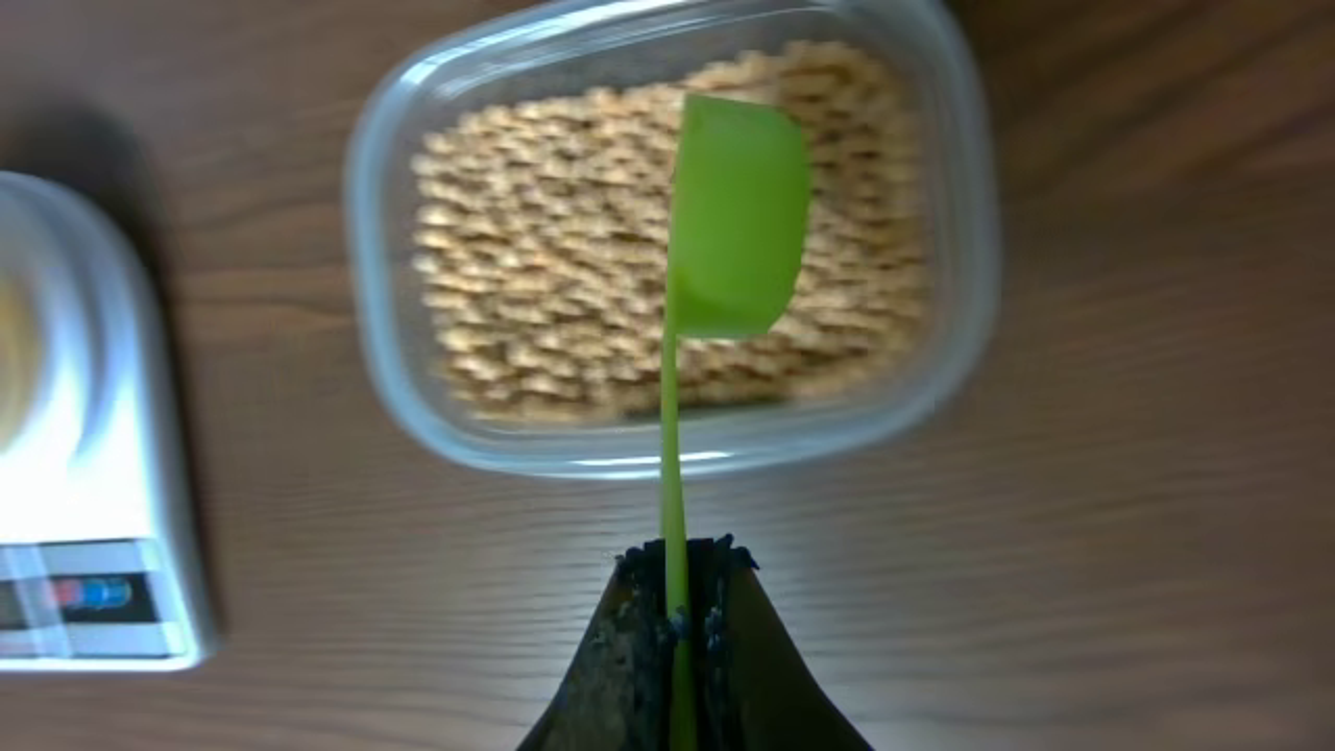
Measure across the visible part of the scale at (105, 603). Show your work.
Real size ≈ 19.6 cm
Edge pixels: (106, 222), (106, 670)
Size in pixels = 670 - 222 = 448 px
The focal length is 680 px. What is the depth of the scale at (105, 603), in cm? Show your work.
Distance = focal length · real size / size in pixels = 680 · 19.6 / 448 = 29.8 cm
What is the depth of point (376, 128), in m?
0.180
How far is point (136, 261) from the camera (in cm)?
28.6
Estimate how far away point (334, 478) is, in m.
0.279
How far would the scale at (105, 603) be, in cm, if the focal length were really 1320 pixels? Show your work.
Distance = focal length · real size / size in pixels = 1320 · 19.6 / 448 = 57.8 cm
